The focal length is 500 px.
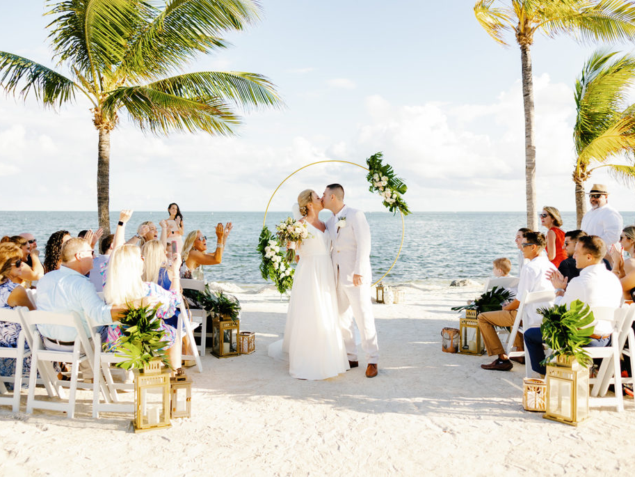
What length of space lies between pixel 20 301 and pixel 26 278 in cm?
131

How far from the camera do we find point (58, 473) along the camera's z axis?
336 cm

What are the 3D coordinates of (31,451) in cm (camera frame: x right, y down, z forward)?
(-210, 156, 366)

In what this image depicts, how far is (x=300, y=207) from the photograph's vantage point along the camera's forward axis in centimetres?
602

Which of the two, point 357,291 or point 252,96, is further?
point 252,96

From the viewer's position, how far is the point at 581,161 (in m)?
12.0

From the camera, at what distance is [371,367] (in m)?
5.77

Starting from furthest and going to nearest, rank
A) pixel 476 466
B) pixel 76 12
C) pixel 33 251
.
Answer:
pixel 76 12 > pixel 33 251 > pixel 476 466

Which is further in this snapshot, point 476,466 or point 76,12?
point 76,12

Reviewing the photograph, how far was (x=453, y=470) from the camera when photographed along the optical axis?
3461 millimetres

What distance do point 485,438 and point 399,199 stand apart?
11.2ft

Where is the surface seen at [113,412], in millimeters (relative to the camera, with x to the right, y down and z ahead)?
(-1829, 1555, 4482)

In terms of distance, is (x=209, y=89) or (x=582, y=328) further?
(x=209, y=89)

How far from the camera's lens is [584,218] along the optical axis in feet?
25.1

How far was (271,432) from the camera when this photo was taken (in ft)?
13.5

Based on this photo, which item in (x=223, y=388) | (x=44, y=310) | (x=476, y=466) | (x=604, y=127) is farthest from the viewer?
(x=604, y=127)

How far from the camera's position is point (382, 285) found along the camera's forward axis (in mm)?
11428

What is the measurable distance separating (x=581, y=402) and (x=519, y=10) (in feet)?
28.6

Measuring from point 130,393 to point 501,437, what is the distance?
3553 millimetres

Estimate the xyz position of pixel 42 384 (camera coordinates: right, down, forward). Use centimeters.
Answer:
(-278, 147, 504)

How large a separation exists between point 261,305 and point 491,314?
6008 millimetres

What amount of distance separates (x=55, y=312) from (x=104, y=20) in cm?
722

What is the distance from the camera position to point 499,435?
405cm
